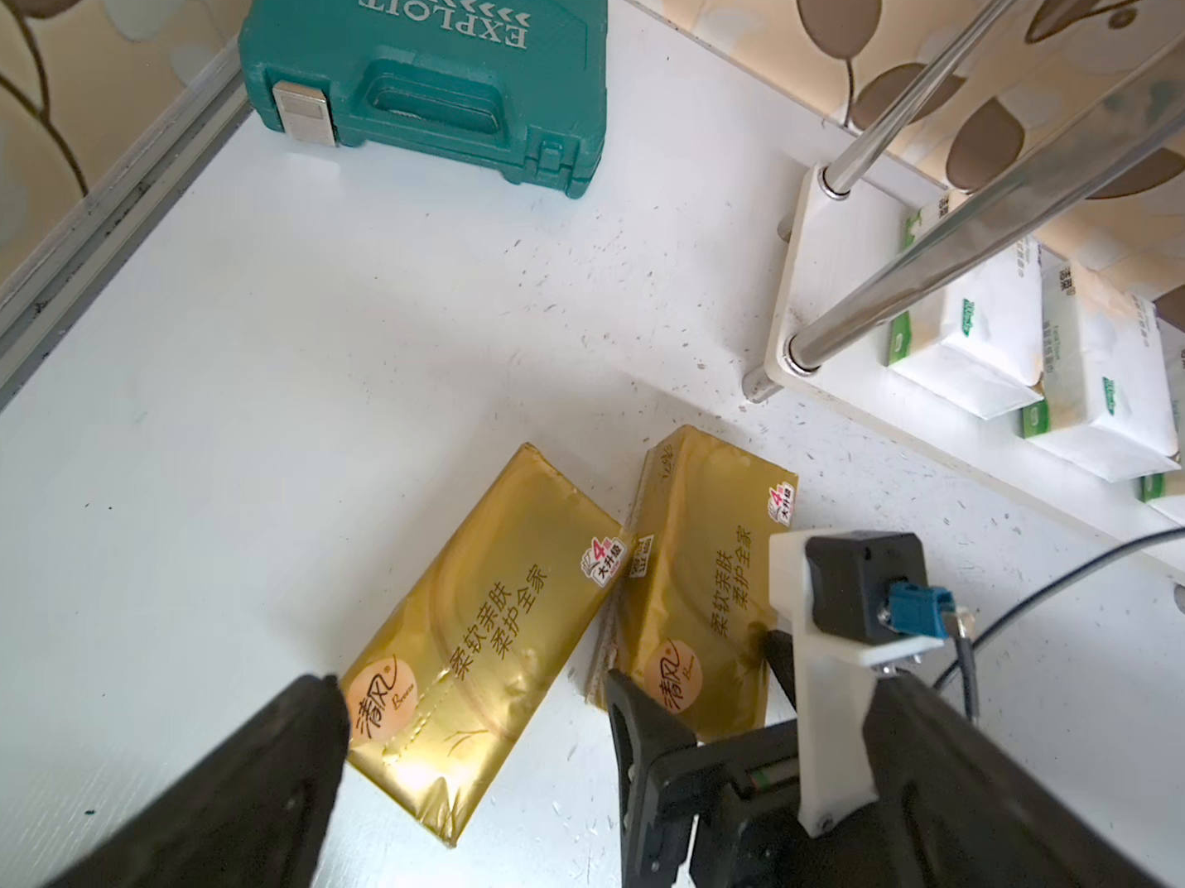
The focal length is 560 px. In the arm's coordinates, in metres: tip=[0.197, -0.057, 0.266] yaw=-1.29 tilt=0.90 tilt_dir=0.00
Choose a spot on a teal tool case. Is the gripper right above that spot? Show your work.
Teal tool case: pixel (421, 34)
Spot straight below the gripper: (480, 657)
Offset right in the image ≈ -0.069 m
Offset up in the image ≈ 0.375 m
Image right, in the arm's axes = (cos(yaw), sin(yaw)) = (cos(-1.29), sin(-1.29)) = (0.277, -0.961)
Image up, in the arm's axes = (-sin(yaw), cos(yaw)) = (0.961, 0.277)
Move = offset right * image right + offset up * image up = -0.069 * (0.277, -0.961) + 0.375 * (0.961, 0.277) = (0.341, 0.170) m
Goal = tip + move = (0.197, -0.057) + (0.341, 0.170) = (0.538, 0.113) m
Distance to move = sqrt(0.341^2 + 0.170^2) = 0.381 m
Lined up (within 0.02 m)? 0.381 >= 0.02, so no
